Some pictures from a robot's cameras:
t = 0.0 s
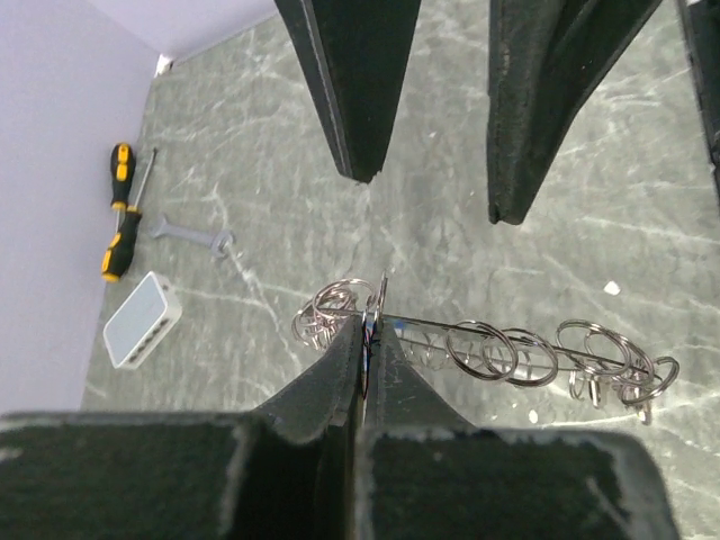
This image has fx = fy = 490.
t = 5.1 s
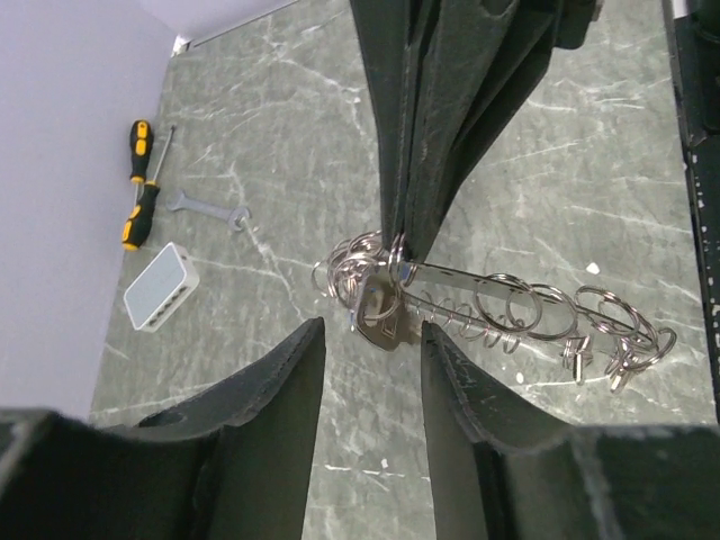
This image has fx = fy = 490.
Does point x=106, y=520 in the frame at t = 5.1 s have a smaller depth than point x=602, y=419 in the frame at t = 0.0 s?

Yes.

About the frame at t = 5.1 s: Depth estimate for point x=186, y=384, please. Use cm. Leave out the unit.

58.6

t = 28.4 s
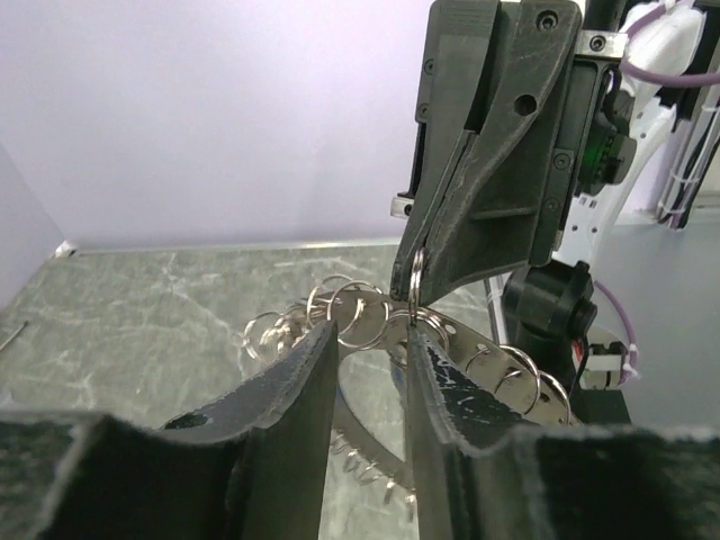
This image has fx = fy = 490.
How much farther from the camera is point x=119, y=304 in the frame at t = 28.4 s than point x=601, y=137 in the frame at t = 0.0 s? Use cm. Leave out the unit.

35.8

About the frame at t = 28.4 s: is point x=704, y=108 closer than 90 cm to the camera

Yes.

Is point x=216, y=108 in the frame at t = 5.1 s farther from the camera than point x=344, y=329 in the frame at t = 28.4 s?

Yes.

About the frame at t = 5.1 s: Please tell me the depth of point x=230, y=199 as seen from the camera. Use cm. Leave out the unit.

64.0

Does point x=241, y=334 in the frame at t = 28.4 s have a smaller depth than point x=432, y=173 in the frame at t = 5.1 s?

No.

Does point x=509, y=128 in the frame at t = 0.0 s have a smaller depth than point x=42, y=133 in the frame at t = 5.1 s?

Yes.

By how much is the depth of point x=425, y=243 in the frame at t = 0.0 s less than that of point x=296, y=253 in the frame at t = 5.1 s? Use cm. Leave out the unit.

12.7

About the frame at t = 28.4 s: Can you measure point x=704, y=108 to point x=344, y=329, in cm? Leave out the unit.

68.4

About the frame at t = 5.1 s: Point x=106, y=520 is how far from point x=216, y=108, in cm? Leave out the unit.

74.0

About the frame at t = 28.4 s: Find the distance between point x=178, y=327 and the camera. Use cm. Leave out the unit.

67.7

